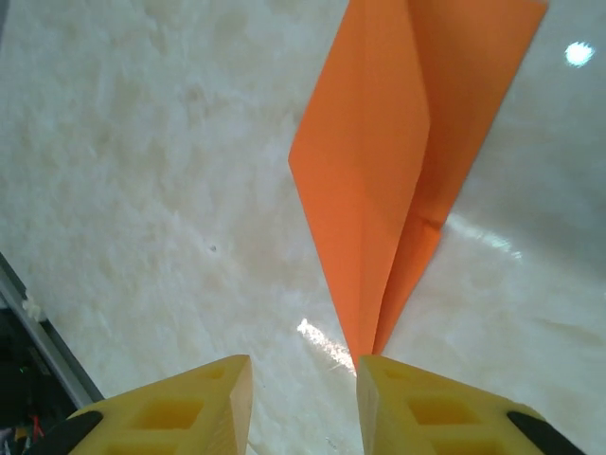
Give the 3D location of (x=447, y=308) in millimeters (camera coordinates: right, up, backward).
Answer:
(66, -35, -170)

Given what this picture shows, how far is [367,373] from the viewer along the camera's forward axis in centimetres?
7.9

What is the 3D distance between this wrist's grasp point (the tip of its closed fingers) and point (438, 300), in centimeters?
10.0

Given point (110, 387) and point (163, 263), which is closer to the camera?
point (163, 263)

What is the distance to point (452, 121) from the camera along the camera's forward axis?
0.17 m

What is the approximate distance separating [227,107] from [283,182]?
6.9cm

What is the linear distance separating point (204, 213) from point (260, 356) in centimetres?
10.1

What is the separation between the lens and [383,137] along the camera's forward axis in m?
0.18

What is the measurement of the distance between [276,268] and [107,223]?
0.18m

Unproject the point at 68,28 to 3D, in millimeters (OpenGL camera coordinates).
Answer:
(-227, 196, -357)

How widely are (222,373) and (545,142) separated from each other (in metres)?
0.15

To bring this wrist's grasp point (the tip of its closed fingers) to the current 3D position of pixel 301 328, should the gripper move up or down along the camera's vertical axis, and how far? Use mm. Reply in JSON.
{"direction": "down", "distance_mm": 19}

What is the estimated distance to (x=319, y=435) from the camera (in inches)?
8.01

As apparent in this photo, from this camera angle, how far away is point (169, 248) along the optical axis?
272 mm

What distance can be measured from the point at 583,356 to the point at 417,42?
15.4cm

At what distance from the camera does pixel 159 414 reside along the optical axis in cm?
7.1

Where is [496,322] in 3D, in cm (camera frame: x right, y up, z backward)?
(8.3, -3.9, -15.9)

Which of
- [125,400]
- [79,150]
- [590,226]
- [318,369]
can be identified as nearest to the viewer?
[125,400]

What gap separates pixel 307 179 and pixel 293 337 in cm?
9.1

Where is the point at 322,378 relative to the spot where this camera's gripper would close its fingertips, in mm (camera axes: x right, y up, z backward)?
(10, -45, -110)

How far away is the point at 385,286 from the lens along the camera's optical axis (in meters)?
0.18

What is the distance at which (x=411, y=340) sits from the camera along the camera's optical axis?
17.8cm

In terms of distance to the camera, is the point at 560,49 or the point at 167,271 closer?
the point at 560,49

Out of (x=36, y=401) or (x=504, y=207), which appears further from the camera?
(x=36, y=401)

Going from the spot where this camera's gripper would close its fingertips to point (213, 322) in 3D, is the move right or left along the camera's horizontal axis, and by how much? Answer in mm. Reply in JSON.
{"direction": "left", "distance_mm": 60}

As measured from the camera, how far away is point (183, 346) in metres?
0.26

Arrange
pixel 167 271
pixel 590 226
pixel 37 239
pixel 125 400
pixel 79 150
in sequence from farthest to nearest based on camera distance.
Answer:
pixel 37 239 → pixel 79 150 → pixel 167 271 → pixel 590 226 → pixel 125 400
